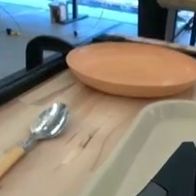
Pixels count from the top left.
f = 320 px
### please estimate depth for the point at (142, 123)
40.7 centimeters, roughly.

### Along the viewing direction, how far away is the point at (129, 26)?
Roughly 450.3 centimeters.

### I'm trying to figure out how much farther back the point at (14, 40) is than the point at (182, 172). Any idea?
The gap is 383.7 centimeters.

